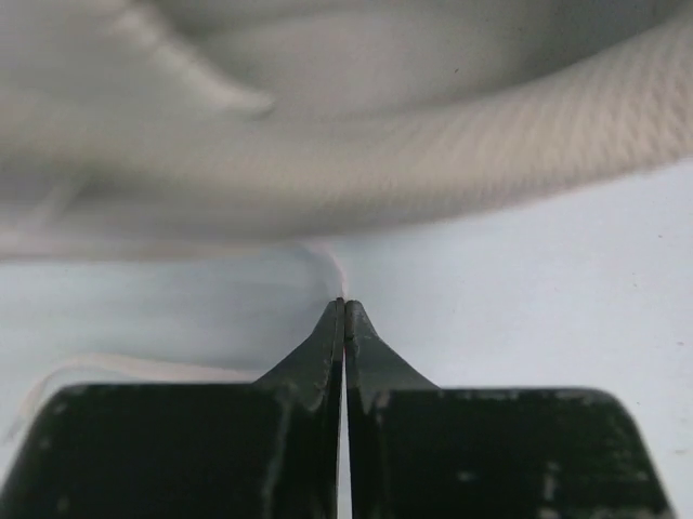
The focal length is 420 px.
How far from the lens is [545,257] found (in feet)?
0.484

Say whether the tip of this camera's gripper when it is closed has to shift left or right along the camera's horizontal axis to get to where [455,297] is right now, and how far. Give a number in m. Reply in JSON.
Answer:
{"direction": "right", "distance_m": 0.040}

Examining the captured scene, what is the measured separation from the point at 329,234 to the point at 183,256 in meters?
0.055

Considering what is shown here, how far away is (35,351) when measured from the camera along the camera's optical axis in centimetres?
17.3

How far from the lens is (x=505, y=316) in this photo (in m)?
0.155

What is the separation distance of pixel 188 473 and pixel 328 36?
0.125 metres

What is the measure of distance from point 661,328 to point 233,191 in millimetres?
160

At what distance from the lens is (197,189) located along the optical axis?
140 millimetres

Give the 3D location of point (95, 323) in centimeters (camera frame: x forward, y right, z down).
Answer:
(16.6, -10.1, 2.4)

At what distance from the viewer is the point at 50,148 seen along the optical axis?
0.457 ft

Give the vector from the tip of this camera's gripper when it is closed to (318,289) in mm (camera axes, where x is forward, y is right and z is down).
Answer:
(7, -10, -8)

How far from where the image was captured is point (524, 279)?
0.493 ft

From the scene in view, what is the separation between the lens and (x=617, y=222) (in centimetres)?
14.2

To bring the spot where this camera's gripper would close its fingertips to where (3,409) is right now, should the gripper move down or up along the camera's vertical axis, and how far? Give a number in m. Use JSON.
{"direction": "down", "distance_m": 0.046}

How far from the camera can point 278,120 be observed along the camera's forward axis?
0.136 metres

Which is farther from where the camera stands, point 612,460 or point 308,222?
point 308,222

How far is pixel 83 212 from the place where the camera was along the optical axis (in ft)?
0.484

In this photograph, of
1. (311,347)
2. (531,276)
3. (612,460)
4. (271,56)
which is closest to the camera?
(612,460)

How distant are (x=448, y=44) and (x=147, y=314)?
142 mm

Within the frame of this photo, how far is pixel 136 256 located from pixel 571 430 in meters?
0.158

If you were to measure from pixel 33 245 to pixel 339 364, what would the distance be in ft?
0.437

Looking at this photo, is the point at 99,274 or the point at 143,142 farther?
the point at 99,274

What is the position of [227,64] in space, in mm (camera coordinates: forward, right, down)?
(131, -38, -62)

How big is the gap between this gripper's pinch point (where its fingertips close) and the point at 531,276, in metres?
0.067

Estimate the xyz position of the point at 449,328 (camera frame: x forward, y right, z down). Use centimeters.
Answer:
(15.8, 3.7, 2.4)

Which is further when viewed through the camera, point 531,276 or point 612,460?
point 531,276

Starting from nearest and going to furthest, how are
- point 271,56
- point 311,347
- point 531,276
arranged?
1. point 311,347
2. point 271,56
3. point 531,276
